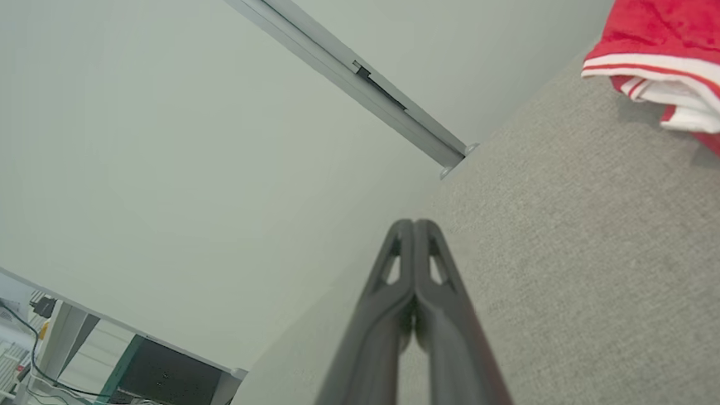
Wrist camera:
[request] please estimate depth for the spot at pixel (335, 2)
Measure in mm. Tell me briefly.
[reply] Looking through the camera, the spot at pixel (335, 2) is about 652 millimetres away.
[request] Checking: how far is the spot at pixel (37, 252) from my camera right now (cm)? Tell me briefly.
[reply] The distance between the lens and the spot at pixel (37, 252) is 110.9 centimetres.
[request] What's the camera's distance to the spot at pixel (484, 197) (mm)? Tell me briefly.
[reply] From where the picture was taken, the spot at pixel (484, 197) is about 352 millimetres away.
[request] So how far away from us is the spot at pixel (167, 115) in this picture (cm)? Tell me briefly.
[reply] Measured from the camera, the spot at pixel (167, 115) is 82.2 centimetres away.
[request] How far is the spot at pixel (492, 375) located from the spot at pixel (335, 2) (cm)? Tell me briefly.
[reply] Straight-line distance, the spot at pixel (492, 375) to the spot at pixel (335, 2): 68.5 centimetres.
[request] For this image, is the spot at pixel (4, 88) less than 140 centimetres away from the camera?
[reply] yes
